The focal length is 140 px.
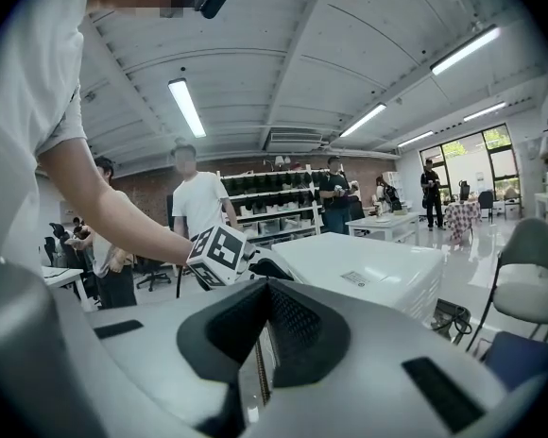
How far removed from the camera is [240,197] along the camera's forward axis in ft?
9.915

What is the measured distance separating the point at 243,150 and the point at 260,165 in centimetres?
62.1

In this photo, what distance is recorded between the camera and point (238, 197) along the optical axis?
3.009 m

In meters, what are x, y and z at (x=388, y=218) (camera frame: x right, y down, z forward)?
(1.323, 0.011, 1.409)

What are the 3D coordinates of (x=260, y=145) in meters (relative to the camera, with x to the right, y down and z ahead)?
(-0.367, -2.000, 3.608)

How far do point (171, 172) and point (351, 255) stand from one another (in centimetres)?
421.8

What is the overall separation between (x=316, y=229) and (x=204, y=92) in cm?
357.6

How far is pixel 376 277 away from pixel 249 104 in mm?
2951

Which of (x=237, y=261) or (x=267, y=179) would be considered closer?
(x=237, y=261)

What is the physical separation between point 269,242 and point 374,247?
2.885 m

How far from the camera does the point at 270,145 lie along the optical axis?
3.351 metres

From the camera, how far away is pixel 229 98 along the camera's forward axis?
187.3cm

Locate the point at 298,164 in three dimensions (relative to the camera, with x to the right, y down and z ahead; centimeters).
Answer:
(60.1, -133.7, 336.2)

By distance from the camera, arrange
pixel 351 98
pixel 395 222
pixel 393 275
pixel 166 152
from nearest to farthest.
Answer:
pixel 393 275, pixel 395 222, pixel 351 98, pixel 166 152

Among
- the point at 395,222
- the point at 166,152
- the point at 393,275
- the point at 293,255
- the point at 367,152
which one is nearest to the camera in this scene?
the point at 393,275

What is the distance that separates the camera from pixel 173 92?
106.7 cm

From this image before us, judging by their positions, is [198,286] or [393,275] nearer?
[393,275]

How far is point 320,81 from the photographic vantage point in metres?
1.693

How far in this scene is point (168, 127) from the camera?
214.5 cm

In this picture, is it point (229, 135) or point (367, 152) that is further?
point (367, 152)

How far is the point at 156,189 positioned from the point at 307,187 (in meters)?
3.902

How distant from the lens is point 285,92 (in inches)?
76.66

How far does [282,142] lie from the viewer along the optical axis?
3.196 m
